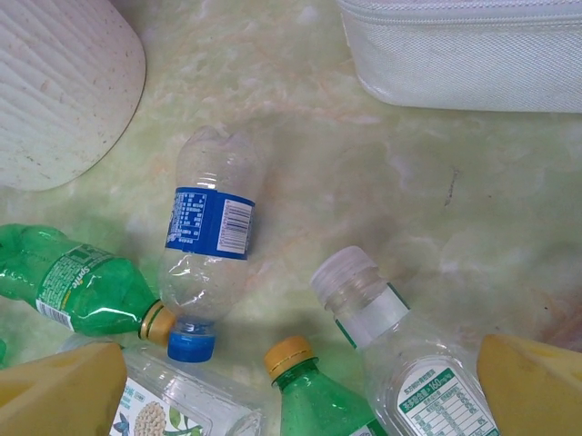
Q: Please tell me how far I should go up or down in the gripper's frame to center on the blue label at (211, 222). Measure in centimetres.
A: down: 2.5 centimetres
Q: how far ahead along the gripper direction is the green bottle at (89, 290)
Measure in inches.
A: approximately 5.2 inches
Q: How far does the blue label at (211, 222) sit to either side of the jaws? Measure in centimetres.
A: left: 5.4 centimetres
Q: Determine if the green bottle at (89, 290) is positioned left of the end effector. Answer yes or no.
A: yes
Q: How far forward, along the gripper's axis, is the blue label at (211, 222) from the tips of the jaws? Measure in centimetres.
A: approximately 13.4 centimetres
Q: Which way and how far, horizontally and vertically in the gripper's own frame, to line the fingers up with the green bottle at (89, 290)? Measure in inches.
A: left: 5.6 inches and down: 3.0 inches
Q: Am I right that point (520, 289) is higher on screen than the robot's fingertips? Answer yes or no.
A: yes
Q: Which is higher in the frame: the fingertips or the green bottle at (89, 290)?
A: the green bottle at (89, 290)
